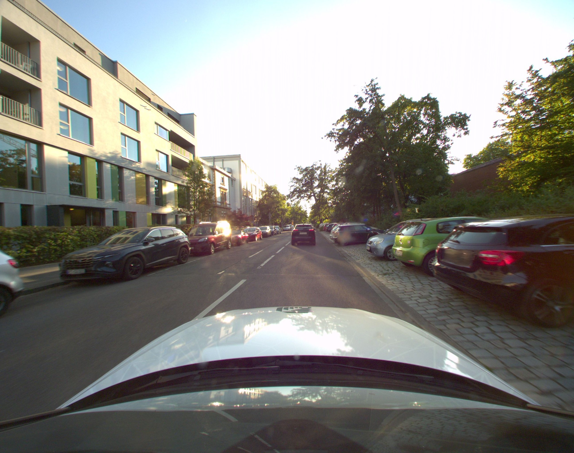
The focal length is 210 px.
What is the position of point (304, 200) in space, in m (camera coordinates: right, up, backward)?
(3.96, 7.49, -64.73)

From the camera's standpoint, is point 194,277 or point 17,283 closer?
point 17,283

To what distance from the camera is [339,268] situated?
23.5ft

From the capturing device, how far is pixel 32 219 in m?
12.5

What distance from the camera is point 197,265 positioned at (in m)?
8.61

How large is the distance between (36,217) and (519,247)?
2036 cm

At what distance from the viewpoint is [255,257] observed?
9.93m

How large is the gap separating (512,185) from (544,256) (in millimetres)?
17462

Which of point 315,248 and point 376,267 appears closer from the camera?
point 376,267

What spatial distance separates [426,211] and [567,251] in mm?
9078

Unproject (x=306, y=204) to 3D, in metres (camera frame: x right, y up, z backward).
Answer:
(4.79, 6.31, -64.82)

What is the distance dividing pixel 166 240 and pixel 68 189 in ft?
38.6

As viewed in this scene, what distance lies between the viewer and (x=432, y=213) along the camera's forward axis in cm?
1107

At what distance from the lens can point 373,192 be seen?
22.2 meters

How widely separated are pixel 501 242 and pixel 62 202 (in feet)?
68.2

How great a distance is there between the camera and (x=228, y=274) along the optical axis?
6.53 meters

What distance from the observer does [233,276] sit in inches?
251

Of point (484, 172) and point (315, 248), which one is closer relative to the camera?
point (315, 248)

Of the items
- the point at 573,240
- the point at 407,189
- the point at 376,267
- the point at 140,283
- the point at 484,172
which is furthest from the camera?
the point at 484,172

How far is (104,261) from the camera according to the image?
5969 millimetres

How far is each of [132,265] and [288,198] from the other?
5439 centimetres

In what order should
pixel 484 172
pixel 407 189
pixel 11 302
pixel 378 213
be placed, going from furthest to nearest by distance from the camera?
pixel 484 172 > pixel 378 213 > pixel 407 189 > pixel 11 302

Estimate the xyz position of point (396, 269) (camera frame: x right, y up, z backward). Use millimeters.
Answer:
(3183, -1328, -6491)
